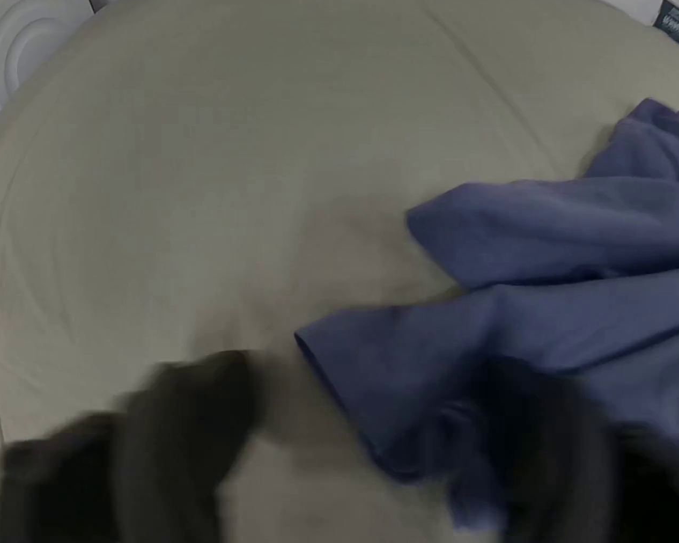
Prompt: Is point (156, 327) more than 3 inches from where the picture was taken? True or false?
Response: true

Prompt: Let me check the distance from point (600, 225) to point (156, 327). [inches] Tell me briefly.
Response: 7.2 inches

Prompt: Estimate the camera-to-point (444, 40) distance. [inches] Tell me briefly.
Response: I'd estimate 7.5 inches.

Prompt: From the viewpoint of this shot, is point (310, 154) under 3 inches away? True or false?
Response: false

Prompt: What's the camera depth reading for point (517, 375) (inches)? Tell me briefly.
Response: The camera is 3.1 inches from point (517, 375).

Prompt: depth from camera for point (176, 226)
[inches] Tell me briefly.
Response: Close to 5.4 inches.

